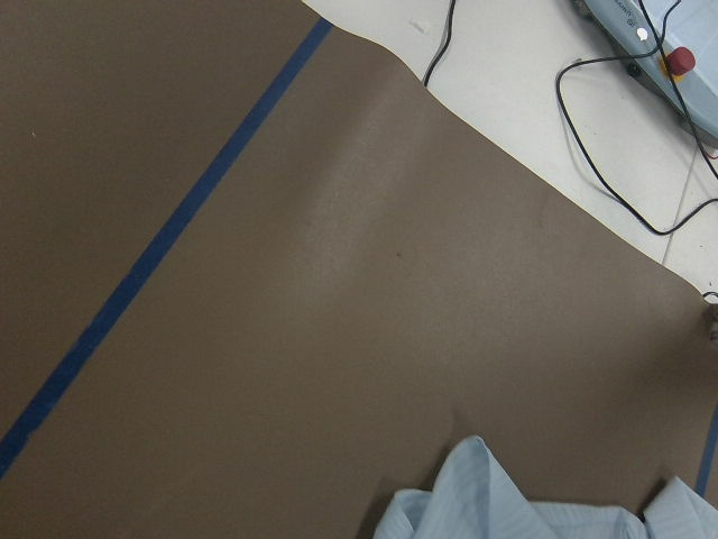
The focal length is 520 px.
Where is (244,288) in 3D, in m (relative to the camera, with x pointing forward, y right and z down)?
(0.290, -0.064, 0.009)

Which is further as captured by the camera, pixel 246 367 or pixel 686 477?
pixel 686 477

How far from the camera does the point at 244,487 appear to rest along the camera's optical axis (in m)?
0.266

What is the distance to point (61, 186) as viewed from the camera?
0.885ft

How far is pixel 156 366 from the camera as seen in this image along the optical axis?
0.871 feet

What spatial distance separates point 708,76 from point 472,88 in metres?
0.306

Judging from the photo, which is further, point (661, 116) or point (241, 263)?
point (661, 116)

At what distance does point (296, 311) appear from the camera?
29.7cm

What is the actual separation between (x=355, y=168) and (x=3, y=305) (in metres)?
0.204

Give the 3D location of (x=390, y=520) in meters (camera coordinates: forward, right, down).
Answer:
(0.288, 0.017, 0.137)

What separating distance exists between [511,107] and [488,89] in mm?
29

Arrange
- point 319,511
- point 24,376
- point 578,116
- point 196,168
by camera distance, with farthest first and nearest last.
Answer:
point 578,116, point 196,168, point 319,511, point 24,376

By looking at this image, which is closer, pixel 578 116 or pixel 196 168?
pixel 196 168

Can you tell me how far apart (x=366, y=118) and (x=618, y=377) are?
0.821 ft

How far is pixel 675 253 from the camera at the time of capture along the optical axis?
1.849 feet

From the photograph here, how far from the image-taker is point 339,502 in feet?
0.921

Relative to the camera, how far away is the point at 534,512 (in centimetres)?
32.0

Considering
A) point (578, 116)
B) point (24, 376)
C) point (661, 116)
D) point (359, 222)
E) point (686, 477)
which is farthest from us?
point (661, 116)

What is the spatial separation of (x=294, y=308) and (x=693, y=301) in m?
0.317

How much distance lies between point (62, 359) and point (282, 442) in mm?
116

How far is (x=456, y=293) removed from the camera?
13.25 inches

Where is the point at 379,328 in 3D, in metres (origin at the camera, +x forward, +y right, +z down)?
(0.313, 0.012, 0.033)

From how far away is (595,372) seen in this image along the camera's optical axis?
0.360m
